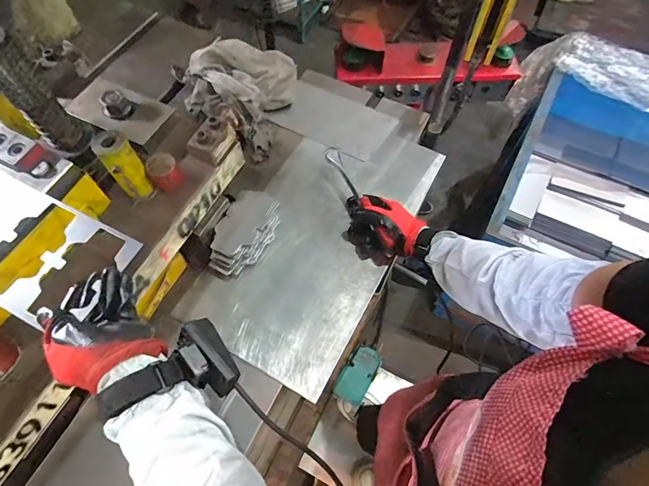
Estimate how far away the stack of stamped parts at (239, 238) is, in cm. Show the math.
Edge pixels: (270, 195), (217, 272)
Actual size ≈ 14.9 cm
Apparent size = √((270 − 217)² + (272 − 195)²) = 93 px
Focal length ≈ 400 px
Distance = focal length × actual size / apparent size = 400 × 14.9 / 93 = 64.1 cm
